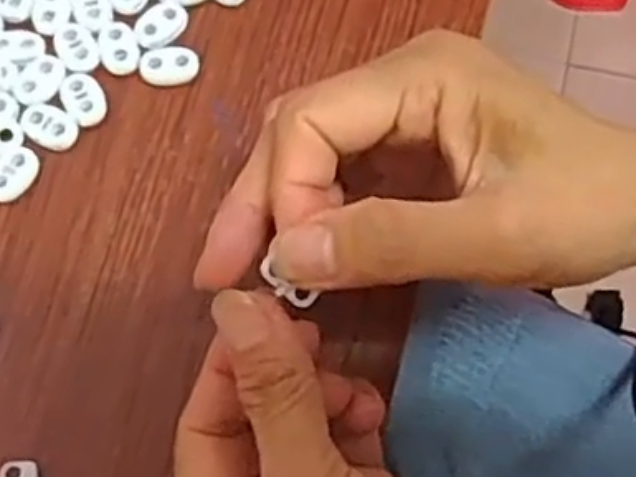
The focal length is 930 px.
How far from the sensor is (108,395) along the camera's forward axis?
12.30 inches

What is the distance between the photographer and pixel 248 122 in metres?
0.357

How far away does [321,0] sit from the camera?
0.379m

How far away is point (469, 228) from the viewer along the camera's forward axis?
0.237 meters

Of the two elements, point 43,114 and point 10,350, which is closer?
point 10,350

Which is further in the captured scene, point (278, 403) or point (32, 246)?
point (32, 246)

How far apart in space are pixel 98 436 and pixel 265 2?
183 millimetres

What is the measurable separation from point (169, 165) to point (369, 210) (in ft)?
0.425

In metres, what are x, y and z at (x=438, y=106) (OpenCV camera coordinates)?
(0.032, -0.035, 0.246)

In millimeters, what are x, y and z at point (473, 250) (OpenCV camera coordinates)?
(40, 3, 237)

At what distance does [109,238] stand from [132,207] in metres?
0.015

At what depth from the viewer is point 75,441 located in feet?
1.005

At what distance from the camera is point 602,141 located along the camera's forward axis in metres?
0.253

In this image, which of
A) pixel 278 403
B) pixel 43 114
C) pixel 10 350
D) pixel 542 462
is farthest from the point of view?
pixel 542 462

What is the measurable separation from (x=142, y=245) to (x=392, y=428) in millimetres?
158

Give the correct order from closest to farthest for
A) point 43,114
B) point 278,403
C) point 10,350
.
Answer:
point 278,403 → point 10,350 → point 43,114

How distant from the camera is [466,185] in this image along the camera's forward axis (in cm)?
25.2

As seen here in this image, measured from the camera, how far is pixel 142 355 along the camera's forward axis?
318mm

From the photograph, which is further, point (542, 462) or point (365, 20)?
point (542, 462)

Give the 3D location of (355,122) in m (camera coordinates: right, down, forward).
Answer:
(0.010, -0.031, 0.251)

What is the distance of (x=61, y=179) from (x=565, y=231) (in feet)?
0.629

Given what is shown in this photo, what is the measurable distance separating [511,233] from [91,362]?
15.6 centimetres

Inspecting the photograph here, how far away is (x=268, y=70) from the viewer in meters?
0.367
